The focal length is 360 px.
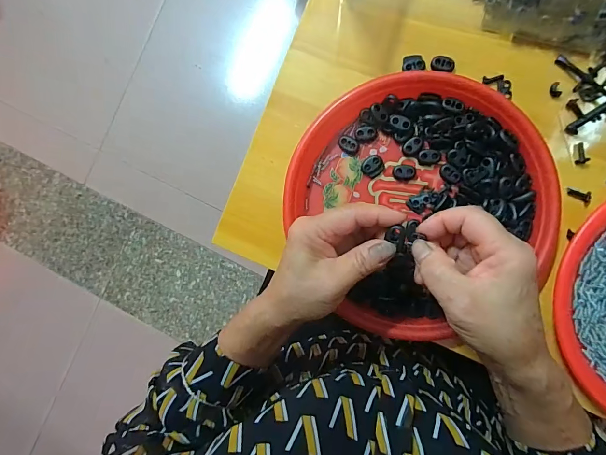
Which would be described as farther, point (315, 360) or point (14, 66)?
point (14, 66)

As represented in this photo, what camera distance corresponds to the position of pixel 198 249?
928mm

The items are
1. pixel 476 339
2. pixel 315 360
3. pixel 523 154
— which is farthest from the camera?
pixel 315 360

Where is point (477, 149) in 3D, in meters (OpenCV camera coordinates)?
(0.161, -0.072, 0.330)

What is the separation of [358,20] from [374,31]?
2.0cm

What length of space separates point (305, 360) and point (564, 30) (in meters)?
0.394

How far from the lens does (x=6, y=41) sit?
1.018 metres

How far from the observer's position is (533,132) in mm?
312

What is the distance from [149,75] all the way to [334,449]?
965mm

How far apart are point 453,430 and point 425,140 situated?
24.0cm

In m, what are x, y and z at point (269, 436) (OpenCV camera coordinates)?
(-0.021, 0.132, 0.231)

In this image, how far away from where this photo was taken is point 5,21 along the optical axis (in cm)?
101.4

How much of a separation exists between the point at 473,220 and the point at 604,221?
16.5 centimetres

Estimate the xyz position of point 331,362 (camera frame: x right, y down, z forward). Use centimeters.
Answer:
(2.9, 13.6, 36.8)

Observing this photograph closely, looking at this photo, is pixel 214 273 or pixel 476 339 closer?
pixel 476 339

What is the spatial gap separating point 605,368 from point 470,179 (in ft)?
0.661

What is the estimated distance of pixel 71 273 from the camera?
3.267 ft

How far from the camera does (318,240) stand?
262mm

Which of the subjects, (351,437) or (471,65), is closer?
(351,437)

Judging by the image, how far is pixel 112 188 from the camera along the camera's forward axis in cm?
97.1

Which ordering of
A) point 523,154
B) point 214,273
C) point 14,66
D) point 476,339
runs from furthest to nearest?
point 14,66 > point 214,273 > point 523,154 > point 476,339

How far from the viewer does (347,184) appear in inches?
14.10

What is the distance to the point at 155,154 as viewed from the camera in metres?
0.963
